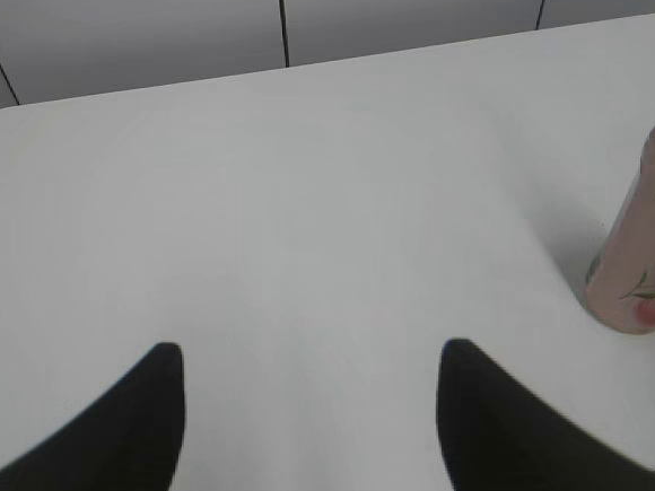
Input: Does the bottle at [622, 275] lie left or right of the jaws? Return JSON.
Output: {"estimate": "right"}
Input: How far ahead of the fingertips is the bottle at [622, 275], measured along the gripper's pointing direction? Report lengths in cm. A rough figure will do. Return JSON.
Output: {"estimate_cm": 26}
